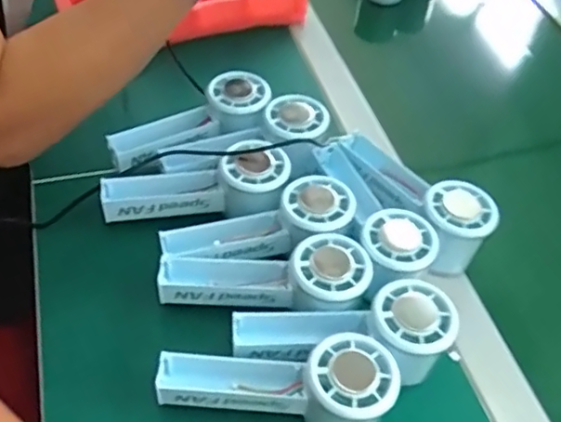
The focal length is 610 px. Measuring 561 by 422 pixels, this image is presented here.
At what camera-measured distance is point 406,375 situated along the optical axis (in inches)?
16.89

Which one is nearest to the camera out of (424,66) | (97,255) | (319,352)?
(319,352)

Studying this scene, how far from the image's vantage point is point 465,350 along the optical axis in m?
0.464

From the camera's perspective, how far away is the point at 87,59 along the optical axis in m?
0.468

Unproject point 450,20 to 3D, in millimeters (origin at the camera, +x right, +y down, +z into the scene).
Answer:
(240, -267, 871)

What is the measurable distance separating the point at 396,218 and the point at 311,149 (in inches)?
4.21

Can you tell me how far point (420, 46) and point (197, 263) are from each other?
1.877 ft

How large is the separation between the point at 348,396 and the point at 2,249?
47.1 centimetres

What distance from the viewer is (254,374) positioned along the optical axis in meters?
0.413

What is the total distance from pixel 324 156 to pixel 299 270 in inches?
5.67

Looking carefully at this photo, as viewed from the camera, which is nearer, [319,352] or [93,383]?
[319,352]

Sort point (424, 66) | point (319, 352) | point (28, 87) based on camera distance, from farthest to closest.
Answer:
point (424, 66) > point (28, 87) > point (319, 352)

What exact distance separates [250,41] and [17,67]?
32.5cm

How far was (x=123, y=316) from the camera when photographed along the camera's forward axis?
0.509 meters

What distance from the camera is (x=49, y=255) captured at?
51.2 centimetres

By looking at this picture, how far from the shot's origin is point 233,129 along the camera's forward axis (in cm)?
55.4

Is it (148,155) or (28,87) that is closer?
(28,87)

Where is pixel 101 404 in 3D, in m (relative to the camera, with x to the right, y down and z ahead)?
(-0.152, 0.165, 0.517)

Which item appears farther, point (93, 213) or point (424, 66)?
point (424, 66)

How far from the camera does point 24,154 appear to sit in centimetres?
51.7

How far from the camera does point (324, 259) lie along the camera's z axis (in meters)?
0.435

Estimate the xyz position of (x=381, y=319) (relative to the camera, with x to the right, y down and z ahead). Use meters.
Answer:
(0.068, 0.073, 0.412)

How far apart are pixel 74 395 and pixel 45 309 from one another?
3.10 inches
